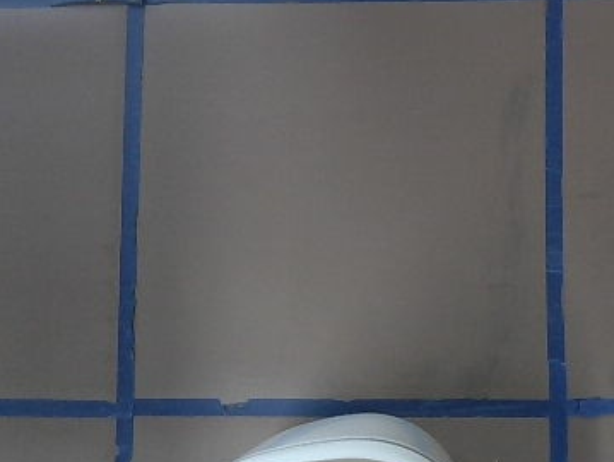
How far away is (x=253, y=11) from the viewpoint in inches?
18.44

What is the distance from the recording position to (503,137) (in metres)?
0.44

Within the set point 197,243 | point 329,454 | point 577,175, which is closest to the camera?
point 329,454

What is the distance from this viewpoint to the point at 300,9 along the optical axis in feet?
1.52

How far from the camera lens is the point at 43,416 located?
0.47 meters

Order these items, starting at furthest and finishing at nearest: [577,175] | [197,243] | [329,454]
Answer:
[197,243]
[577,175]
[329,454]

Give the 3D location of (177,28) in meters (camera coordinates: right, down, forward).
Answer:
(-0.074, -0.117, 0.474)

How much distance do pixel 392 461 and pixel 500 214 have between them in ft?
0.58

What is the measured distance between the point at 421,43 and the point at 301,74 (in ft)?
0.23

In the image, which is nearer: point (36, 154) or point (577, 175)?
point (577, 175)

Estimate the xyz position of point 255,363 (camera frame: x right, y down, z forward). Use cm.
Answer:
(-2.9, 7.5, 45.3)

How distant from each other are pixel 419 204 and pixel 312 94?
88 millimetres

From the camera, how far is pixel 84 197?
1.554ft

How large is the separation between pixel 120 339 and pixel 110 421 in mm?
47

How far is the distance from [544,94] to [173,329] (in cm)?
25.0

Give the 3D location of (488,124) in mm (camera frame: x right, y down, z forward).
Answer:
(103, -61, 443)

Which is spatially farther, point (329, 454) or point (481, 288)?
point (481, 288)

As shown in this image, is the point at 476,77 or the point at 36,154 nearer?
the point at 476,77

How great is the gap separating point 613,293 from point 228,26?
0.27m

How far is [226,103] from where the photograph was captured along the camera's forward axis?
46.7cm

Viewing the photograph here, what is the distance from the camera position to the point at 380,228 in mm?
448

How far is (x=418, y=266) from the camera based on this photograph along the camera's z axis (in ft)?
1.45

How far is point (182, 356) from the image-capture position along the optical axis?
459 millimetres
